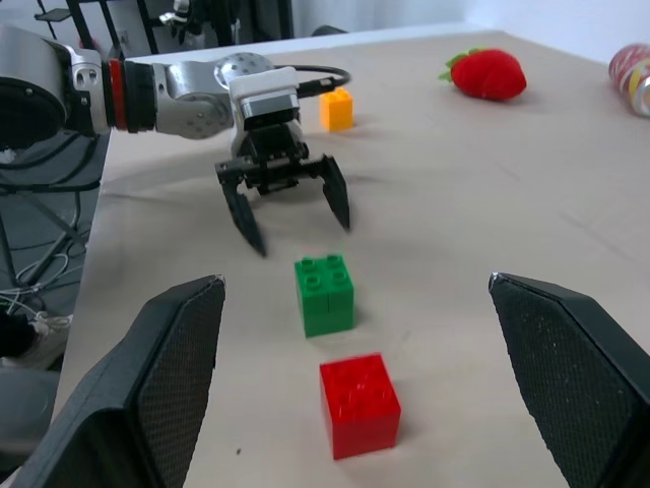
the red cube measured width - 29 mm
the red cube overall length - 43 mm
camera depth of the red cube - 163 mm
